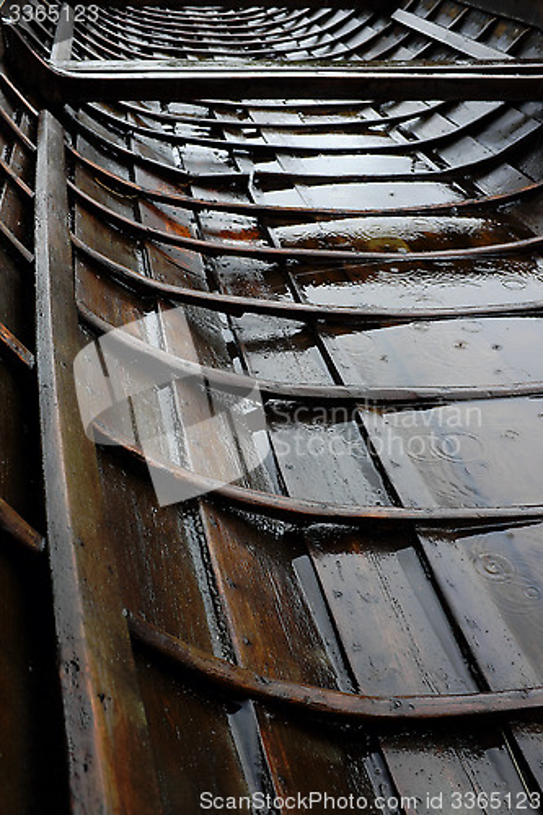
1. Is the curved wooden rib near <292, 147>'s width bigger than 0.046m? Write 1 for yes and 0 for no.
0
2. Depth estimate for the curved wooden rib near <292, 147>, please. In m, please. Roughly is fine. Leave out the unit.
2.2
